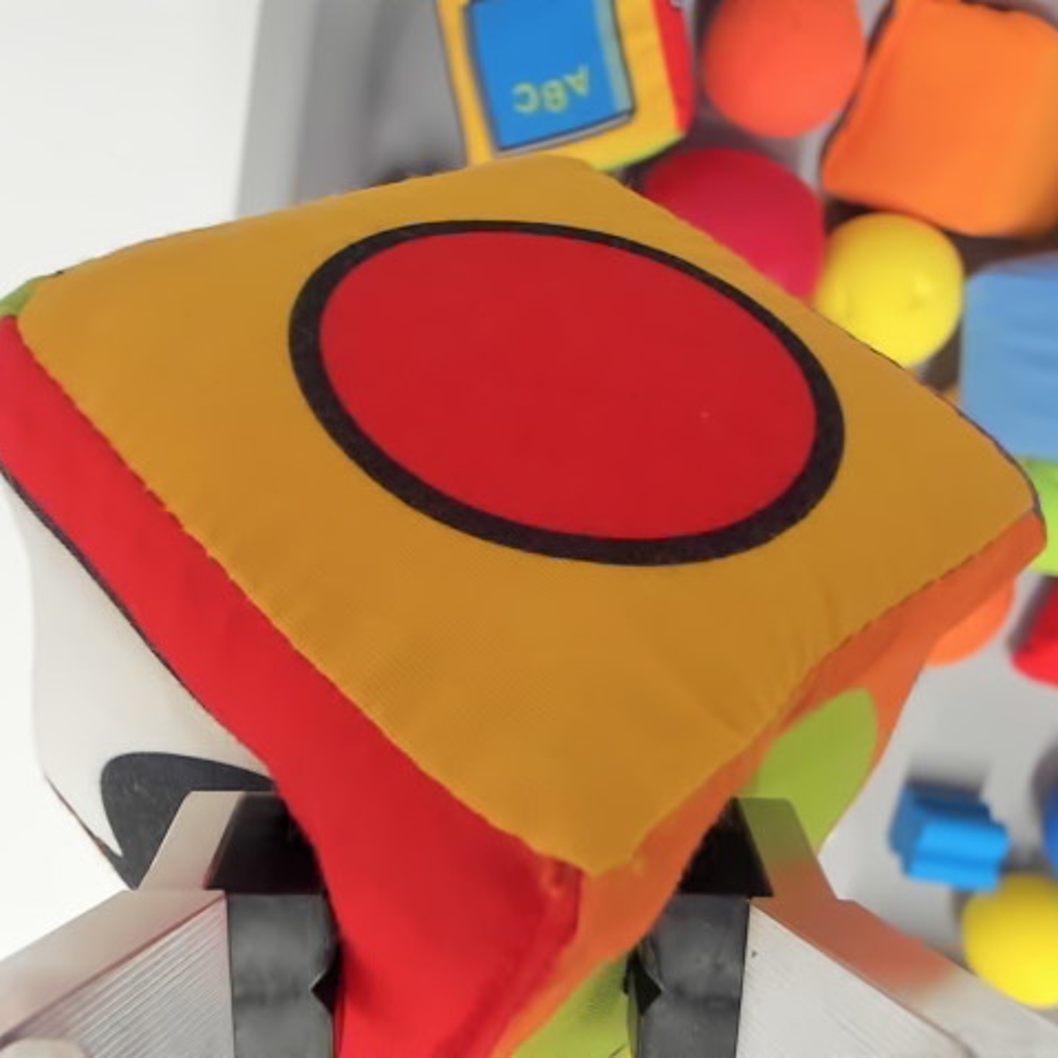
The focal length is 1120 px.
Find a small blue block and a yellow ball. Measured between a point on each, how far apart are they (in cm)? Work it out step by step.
Small blue block: at (948, 838), depth ≈ 52.2 cm
Yellow ball: at (1030, 937), depth ≈ 52.1 cm
Difference in the image plane ≈ 5.9 cm
Depth difference = 52.2 − 52.1 = 0.1 cm
Distance = √(difference in the image plane² + depth difference²) = √(5.9² + 0.1²) = 5.9 cm
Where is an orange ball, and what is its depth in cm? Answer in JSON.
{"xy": [781, 60], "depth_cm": 40.7}
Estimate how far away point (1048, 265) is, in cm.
41.7
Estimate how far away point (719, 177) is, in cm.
41.0
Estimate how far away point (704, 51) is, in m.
0.418
